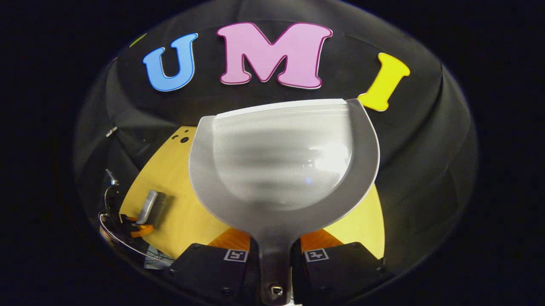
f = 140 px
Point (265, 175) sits 15.1 cm from the camera.
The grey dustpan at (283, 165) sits 15.0 cm from the camera.
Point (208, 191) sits 12.9 cm from the camera.
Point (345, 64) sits 20.3 cm from the camera.
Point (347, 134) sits 14.1 cm from the camera.
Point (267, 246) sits 8.5 cm from the camera.
